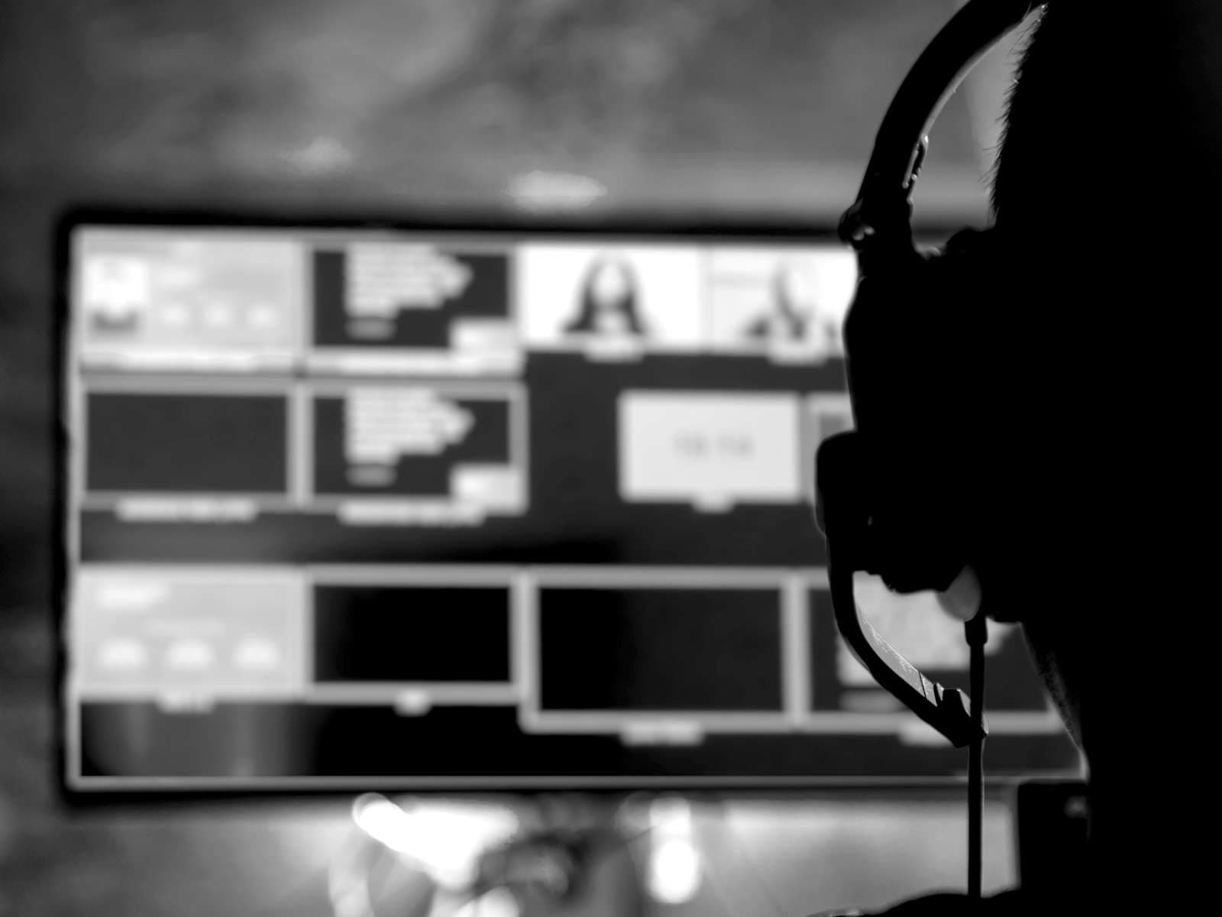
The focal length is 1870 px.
How wide must the gripper open to fit around the microphone cable? (in inches) Answer: 0.2 inches
Distance of the headset ear cup from the lens? (in inches) Answer: 22.1 inches
distance camera the microphone cable
(in inches) Answer: 23.4 inches
Before I go further, how long is the headset ear cup? (in inches) Answer: 4.0 inches
What's the as-the-crow-flies distance from the microphone cable at (x=975, y=751) to the headset ear cup at (x=920, y=406)? (in inches) Answer: 4.6 inches
